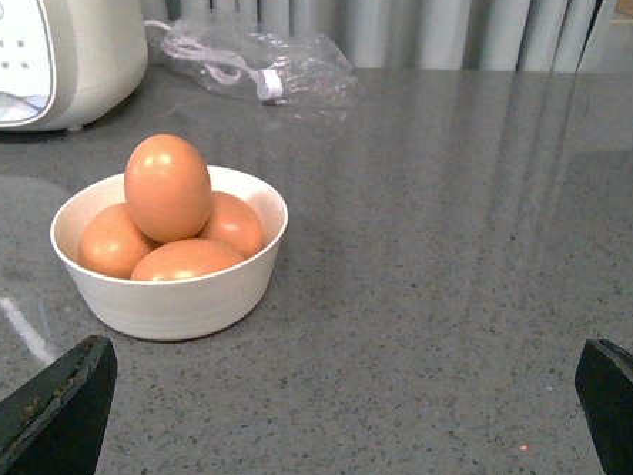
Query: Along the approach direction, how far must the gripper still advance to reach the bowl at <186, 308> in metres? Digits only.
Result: 0.128
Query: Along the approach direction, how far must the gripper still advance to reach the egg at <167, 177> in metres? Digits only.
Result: 0.167
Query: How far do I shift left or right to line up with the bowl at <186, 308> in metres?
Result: left 0.056
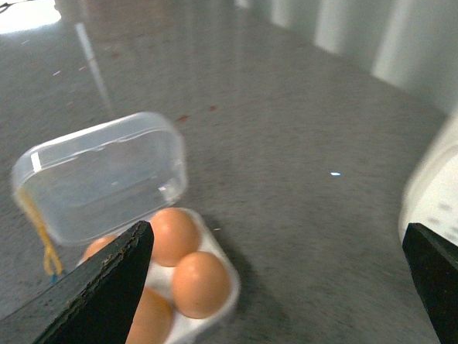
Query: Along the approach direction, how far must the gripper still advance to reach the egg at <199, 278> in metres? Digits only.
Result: 0.058
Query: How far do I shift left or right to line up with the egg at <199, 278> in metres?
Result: left 0.039
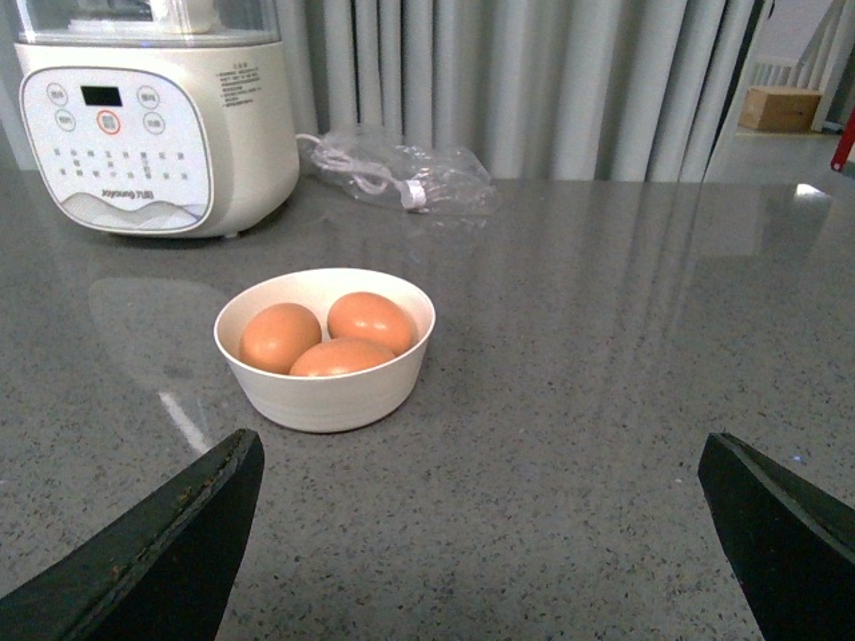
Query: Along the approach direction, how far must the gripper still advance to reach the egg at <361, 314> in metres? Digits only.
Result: 0.193
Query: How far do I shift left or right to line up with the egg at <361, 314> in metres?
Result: left 0.047
